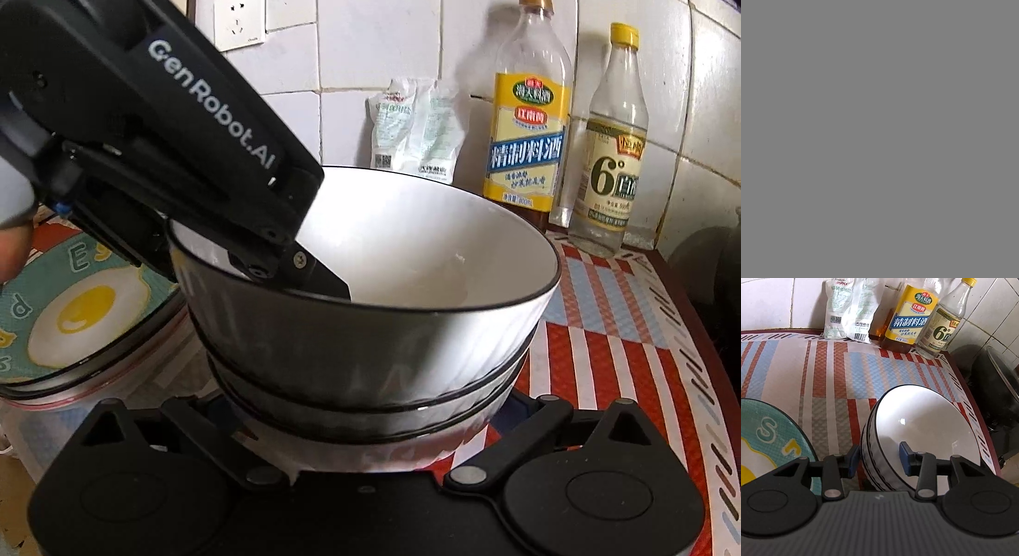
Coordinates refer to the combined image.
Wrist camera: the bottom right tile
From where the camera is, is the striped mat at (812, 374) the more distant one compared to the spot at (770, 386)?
yep
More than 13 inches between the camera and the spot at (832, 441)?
nope
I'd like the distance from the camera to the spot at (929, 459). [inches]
approximately 3.4 inches
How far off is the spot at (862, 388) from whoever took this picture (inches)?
approximately 10.2 inches
